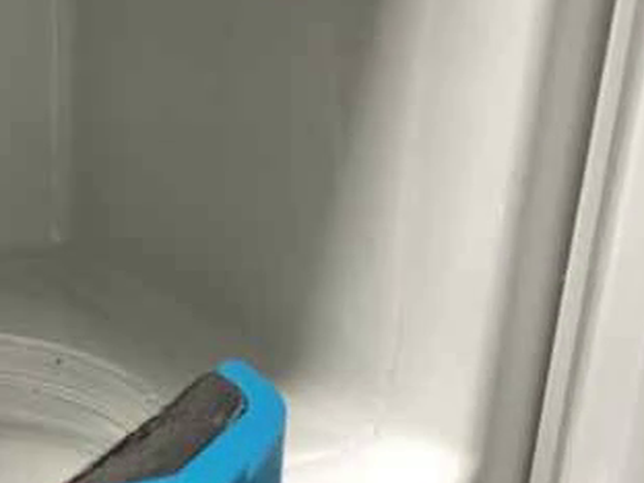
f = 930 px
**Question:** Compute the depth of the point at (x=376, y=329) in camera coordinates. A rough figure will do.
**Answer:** 25 centimetres

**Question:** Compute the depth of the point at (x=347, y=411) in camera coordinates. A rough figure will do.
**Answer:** 26 centimetres

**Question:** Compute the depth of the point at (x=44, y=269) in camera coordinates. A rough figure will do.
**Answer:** 40 centimetres

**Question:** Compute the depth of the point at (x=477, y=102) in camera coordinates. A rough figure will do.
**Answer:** 21 centimetres

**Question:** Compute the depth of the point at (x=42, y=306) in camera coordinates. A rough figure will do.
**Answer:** 36 centimetres

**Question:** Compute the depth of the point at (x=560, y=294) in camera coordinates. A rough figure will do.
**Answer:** 21 centimetres

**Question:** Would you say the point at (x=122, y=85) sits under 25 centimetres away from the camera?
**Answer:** No

